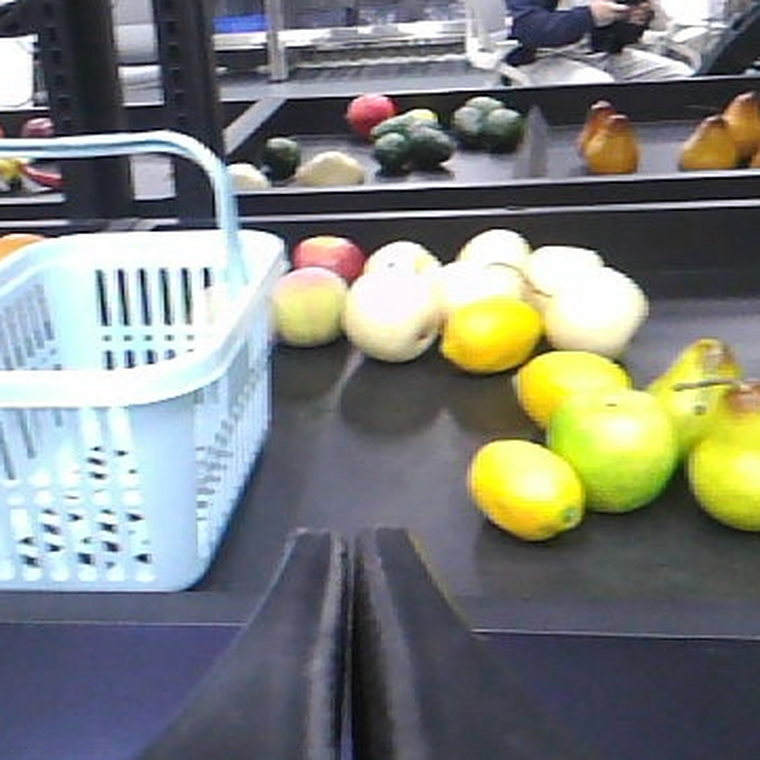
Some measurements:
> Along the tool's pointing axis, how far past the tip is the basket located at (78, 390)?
Still 37.5 cm.
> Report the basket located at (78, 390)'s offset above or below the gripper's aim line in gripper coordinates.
The gripper should go 13.4 cm down.
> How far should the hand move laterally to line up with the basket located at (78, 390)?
Just about 12.8 cm left.
